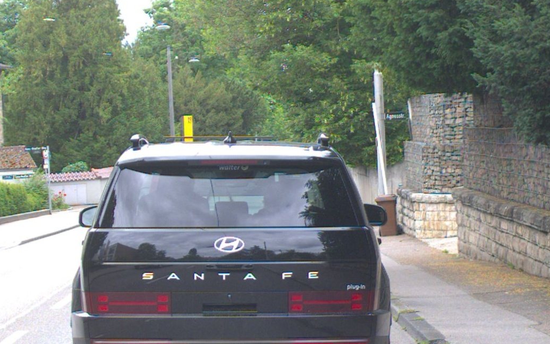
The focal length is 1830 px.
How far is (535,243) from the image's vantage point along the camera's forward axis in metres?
23.9

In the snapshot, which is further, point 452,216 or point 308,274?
point 452,216

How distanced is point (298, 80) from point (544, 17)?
111 feet

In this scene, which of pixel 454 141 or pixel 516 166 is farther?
pixel 454 141

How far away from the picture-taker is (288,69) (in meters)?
50.7

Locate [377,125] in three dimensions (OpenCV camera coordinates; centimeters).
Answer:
(284, -129, 5082)

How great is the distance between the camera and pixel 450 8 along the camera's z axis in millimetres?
21676

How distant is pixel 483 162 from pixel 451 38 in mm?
8577

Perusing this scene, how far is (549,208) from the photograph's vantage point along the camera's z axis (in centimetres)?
2348

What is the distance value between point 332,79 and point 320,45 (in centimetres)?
174

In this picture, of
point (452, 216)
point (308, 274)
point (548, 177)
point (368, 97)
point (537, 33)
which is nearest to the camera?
point (308, 274)

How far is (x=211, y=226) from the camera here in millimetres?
11827

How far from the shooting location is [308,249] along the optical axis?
32.4 feet

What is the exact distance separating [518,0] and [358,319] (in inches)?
404

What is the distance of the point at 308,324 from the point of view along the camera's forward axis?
9878mm

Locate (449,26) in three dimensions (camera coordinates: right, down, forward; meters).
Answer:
(2.07, -1.71, 21.74)

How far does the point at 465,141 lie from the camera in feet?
122

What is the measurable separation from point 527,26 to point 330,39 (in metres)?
36.9

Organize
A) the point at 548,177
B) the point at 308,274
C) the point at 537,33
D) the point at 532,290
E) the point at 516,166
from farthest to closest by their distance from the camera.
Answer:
the point at 516,166
the point at 548,177
the point at 532,290
the point at 537,33
the point at 308,274

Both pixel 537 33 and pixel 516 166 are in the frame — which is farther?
pixel 516 166

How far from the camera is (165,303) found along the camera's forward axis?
9.78 m

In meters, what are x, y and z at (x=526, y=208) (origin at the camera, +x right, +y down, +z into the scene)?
(3.35, 0.48, 24.47)

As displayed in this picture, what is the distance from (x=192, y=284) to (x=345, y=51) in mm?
42592
